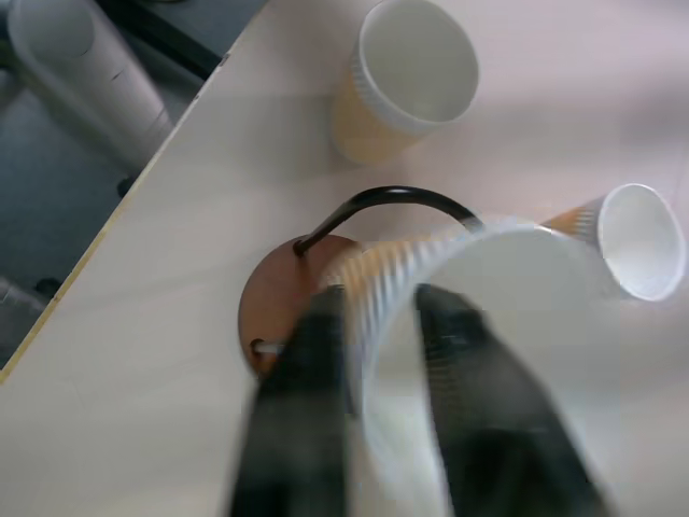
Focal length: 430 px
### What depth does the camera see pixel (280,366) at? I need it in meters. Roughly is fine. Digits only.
0.07

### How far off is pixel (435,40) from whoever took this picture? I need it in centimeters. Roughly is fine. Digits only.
24

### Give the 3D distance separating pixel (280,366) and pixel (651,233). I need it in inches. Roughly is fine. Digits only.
11

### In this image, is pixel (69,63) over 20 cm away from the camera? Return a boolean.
true

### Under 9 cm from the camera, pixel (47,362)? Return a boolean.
false

